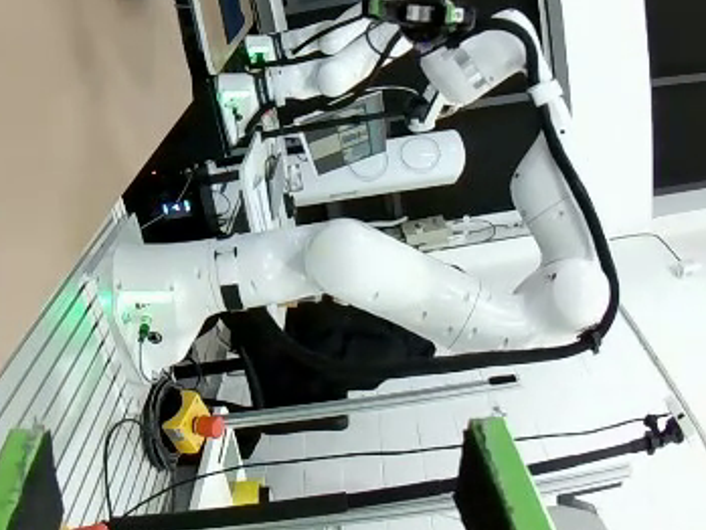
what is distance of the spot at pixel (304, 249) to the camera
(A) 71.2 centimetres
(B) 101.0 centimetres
B
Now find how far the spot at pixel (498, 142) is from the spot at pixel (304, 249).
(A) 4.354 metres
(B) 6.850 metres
A
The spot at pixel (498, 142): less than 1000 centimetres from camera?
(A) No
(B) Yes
B
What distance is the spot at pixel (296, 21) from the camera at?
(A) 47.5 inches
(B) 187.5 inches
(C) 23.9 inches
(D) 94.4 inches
B
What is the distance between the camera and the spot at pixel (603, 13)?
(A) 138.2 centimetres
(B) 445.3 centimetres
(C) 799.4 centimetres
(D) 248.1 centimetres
B
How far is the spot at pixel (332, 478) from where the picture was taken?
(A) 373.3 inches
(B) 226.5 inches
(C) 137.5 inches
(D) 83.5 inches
C
